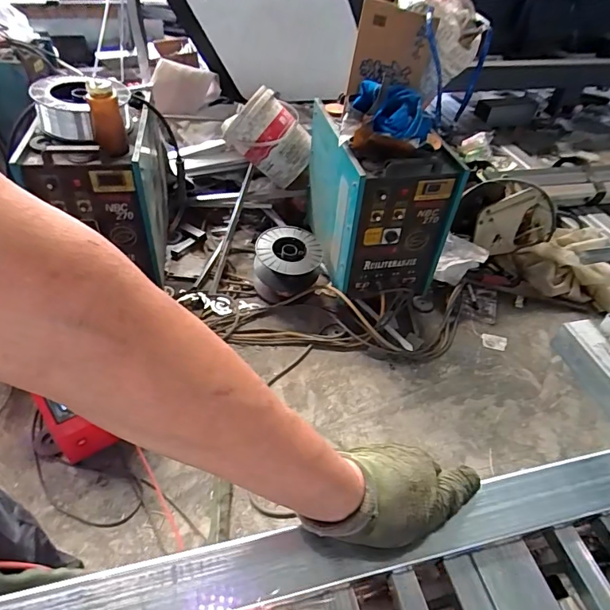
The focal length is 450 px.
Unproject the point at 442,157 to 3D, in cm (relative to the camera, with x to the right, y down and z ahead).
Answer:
(41.6, -44.9, 138.0)

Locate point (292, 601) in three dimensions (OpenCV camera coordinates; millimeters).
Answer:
(-10, 232, 349)

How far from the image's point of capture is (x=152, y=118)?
5.948ft

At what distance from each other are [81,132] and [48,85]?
175mm

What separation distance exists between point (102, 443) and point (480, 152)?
7.752 ft

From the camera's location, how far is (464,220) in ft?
6.146

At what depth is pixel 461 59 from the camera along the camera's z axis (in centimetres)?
125.4

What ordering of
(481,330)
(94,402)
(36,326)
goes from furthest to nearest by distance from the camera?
(481,330), (94,402), (36,326)

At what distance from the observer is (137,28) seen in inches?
87.31

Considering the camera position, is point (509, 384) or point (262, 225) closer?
point (509, 384)

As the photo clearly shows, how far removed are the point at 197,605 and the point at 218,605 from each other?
16 millimetres

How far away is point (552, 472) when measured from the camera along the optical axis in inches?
16.90

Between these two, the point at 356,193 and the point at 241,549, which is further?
the point at 356,193

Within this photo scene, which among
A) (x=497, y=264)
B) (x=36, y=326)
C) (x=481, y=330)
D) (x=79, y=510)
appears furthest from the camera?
(x=497, y=264)

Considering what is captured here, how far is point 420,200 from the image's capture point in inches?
56.60

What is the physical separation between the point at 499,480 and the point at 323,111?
58.08 inches

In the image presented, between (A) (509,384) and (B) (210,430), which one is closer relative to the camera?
(B) (210,430)

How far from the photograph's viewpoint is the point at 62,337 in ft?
0.692

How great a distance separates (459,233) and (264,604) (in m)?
1.738

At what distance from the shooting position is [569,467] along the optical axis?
1.427 ft

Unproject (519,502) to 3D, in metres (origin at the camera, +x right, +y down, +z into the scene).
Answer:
(0.193, 0.178, 0.409)

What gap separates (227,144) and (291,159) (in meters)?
0.316

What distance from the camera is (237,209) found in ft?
7.065
